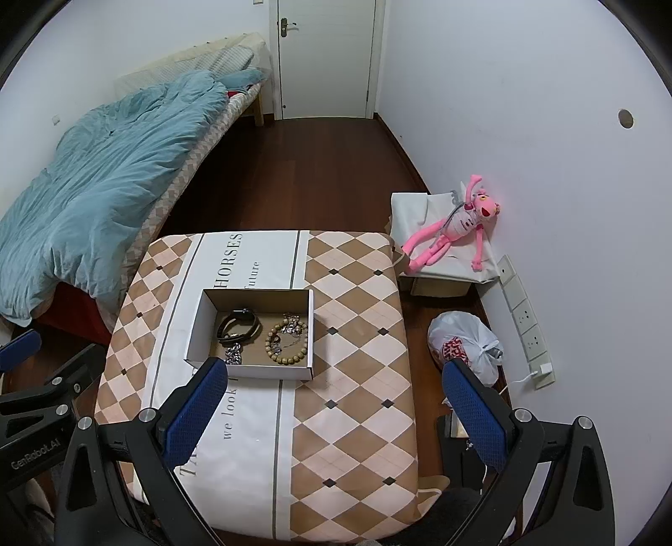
Q1. what is distance of the floor at (303, 177) to the camera
[A] 228.8 cm
[B] 145.7 cm
A1. B

Q2. So how far away from us is the tablecloth at (357, 336) in this picture?
[A] 85.8 cm
[B] 41.6 cm
[C] 59.8 cm
[D] 123.3 cm
A2. B

Q3. Hey, which is nearer the camera, pixel (527, 343) or pixel (175, 301)?
[A] pixel (527, 343)
[B] pixel (175, 301)
A3. B

Q4. Distance of pixel (451, 355) from the lens?
[A] 112.4 cm
[B] 67.9 cm
A4. B

